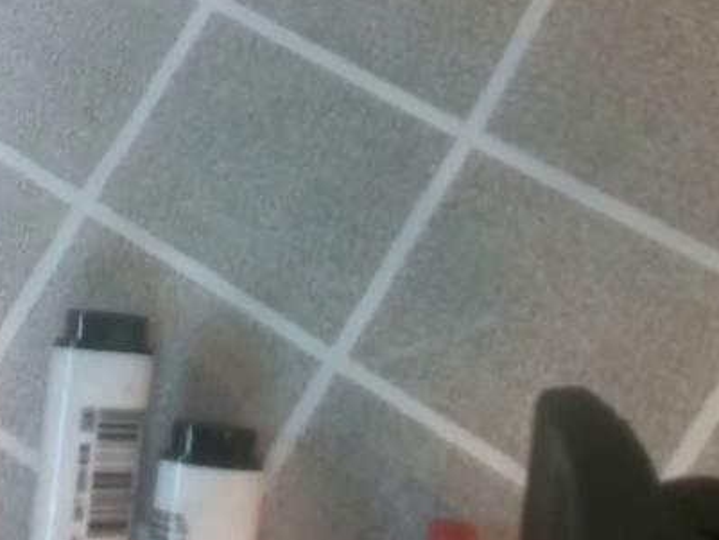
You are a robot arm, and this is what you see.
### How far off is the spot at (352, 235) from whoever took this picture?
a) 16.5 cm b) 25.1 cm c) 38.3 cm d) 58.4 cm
a

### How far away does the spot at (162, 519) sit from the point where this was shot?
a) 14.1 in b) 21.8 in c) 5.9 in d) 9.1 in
c

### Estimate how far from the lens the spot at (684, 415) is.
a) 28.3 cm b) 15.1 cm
b

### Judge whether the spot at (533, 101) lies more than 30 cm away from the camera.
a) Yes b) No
b

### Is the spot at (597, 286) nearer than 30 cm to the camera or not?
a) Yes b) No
a

